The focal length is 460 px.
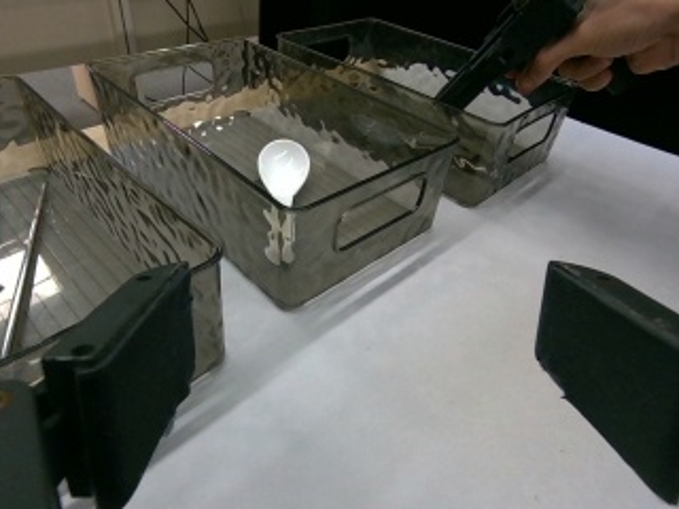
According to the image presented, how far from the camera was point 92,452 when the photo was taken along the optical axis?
0.063 metres

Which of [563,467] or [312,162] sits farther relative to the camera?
[312,162]

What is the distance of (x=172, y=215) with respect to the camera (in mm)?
225

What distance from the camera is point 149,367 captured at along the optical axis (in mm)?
74

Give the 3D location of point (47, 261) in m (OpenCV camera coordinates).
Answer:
(-0.187, 0.005, 0.289)

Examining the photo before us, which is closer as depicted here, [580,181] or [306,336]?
[306,336]

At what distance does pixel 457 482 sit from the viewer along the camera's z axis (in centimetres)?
21.0

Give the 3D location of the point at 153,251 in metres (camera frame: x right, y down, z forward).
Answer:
(-0.109, -0.002, 0.266)

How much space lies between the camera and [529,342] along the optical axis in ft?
0.919

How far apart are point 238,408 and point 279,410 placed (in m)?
0.020

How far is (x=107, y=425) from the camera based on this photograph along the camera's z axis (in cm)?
6.3

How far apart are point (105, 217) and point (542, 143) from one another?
1.231 ft

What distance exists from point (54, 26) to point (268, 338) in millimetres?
1297

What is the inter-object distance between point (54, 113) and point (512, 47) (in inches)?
12.93

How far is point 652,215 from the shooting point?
1.344ft

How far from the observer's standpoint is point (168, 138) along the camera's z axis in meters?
0.300

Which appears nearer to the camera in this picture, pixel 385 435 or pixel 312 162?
pixel 385 435

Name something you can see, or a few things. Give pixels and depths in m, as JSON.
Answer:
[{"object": "white spoon", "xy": [285, 166], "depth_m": 0.376}]
